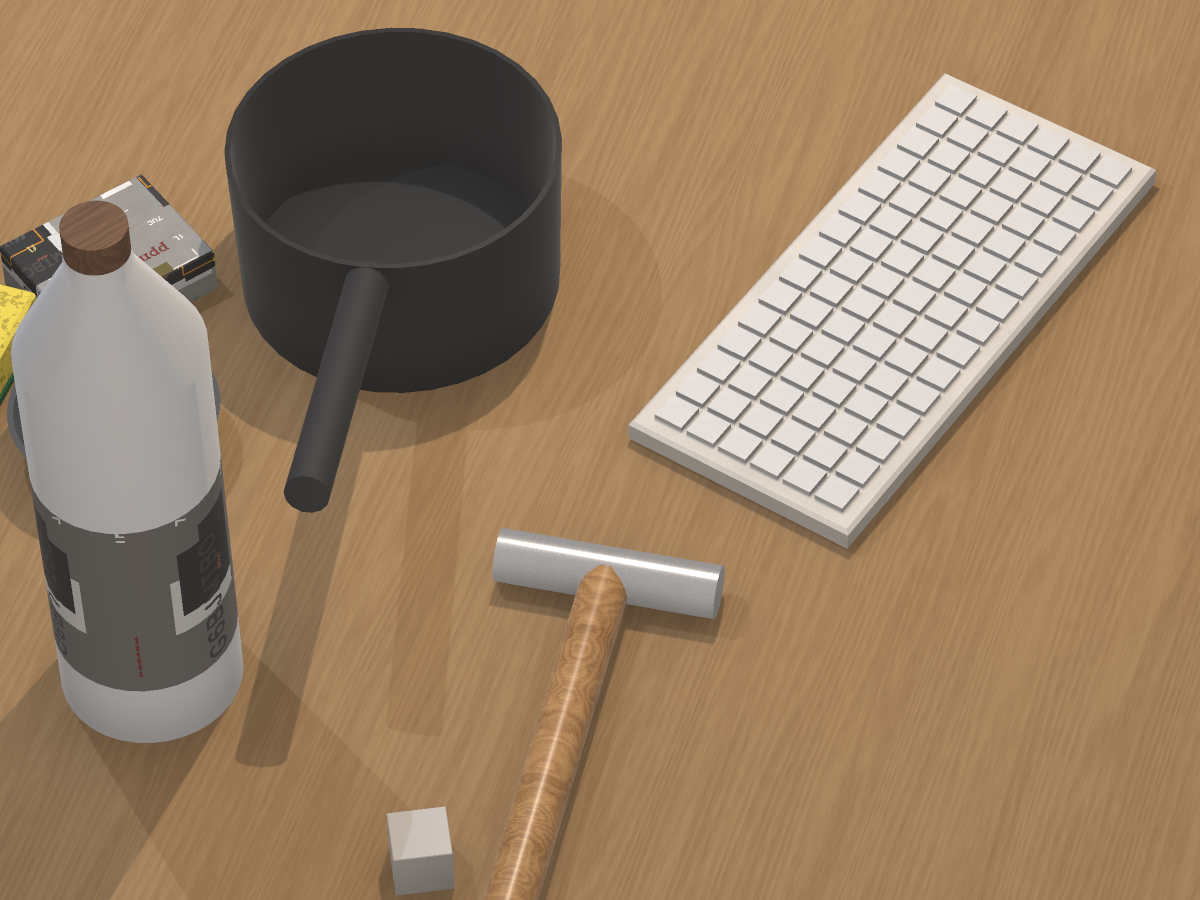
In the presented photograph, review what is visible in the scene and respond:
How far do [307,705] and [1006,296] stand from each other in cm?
42.8

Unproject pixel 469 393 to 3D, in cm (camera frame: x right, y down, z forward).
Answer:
(-6.6, -2.9, 243.4)

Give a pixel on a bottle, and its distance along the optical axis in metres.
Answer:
(128, 488), 2.150 metres

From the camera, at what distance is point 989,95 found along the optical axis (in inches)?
100.40

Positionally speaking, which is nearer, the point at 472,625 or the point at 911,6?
the point at 472,625

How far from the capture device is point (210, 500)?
2194 mm

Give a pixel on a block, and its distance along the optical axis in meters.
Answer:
(420, 850), 2.212 meters

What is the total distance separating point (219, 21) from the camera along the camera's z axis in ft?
8.577

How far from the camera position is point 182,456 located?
215.3cm

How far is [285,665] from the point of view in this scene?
2.320 m

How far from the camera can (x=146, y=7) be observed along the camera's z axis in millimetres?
2622

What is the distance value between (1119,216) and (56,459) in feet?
2.081

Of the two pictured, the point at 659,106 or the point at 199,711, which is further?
the point at 659,106

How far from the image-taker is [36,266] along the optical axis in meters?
2.456

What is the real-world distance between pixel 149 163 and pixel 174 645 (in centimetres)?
39.1

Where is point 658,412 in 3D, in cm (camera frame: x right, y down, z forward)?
(2.9, -1.9, 240.2)

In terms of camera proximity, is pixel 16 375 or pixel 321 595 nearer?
pixel 16 375

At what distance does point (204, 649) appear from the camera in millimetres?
2256

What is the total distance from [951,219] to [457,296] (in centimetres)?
27.5
